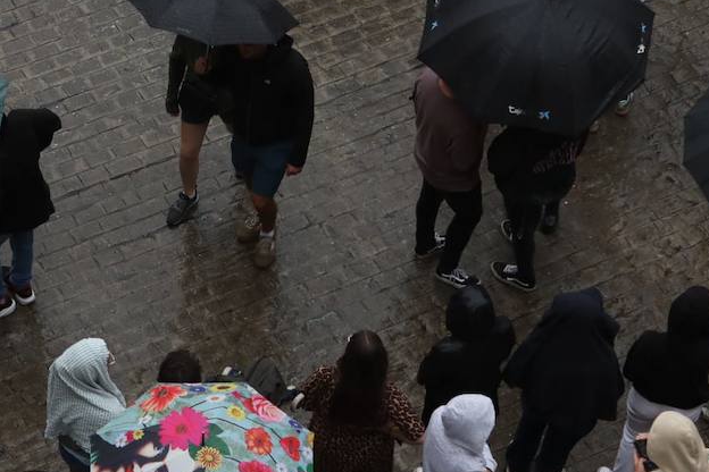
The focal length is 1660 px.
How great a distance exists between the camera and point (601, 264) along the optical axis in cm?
1149

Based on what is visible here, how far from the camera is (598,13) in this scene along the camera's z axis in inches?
397

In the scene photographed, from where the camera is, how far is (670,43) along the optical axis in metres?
13.0

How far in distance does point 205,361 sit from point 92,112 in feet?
7.94

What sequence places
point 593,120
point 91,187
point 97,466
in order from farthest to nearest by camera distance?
point 91,187 > point 593,120 > point 97,466

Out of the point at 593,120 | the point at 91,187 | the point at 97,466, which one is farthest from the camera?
the point at 91,187

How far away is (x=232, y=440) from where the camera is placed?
7.80 metres

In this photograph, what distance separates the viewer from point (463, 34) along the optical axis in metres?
9.97

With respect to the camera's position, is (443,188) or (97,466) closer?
(97,466)

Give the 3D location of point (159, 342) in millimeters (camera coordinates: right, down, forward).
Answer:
(-1283, 699, 10858)

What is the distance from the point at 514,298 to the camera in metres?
11.3

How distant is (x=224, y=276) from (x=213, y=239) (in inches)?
13.1

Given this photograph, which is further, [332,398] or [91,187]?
[91,187]

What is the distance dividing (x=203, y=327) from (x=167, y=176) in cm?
136

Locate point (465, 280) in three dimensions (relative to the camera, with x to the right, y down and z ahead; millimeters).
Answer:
(744, 304, 11214)

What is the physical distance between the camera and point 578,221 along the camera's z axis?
11759mm

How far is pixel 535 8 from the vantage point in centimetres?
999

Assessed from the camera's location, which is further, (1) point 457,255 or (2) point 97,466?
(1) point 457,255

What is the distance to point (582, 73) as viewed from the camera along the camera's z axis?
389 inches

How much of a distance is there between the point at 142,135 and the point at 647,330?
12.9ft

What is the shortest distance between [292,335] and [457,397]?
263 centimetres

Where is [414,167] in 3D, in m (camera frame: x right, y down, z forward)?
(0.43, -0.49, 11.96)

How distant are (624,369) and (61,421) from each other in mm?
3171
